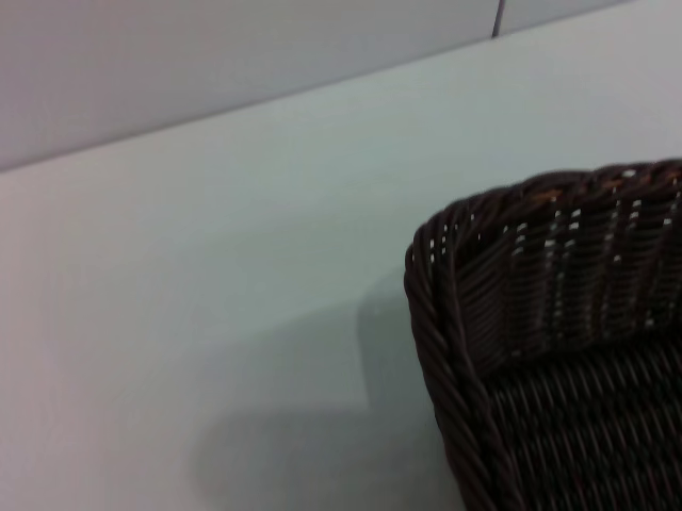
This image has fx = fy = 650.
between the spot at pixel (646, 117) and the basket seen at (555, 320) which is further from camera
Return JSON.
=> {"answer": "spot at pixel (646, 117)"}
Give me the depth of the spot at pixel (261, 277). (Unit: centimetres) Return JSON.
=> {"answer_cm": 46.3}
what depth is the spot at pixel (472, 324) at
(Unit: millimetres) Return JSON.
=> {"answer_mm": 386}
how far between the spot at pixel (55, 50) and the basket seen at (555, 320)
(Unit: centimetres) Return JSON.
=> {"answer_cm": 37.8}
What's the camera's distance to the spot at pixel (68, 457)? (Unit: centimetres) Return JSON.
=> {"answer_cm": 40.1}
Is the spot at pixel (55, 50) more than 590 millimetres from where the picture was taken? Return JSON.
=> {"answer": false}
